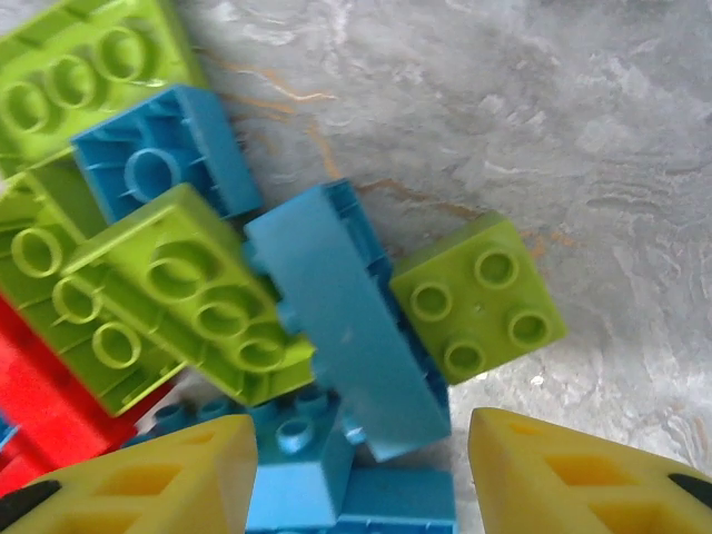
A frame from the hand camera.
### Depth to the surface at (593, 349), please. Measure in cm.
It's 12.0 cm away.

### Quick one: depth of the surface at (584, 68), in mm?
Depth: 103 mm.

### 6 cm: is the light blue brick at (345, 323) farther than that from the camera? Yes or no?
Yes

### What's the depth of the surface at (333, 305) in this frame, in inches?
Close to 3.7 in.

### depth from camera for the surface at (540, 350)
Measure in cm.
Depth: 12.2 cm.

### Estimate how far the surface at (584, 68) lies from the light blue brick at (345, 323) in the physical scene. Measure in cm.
About 8.3 cm, straight-line.

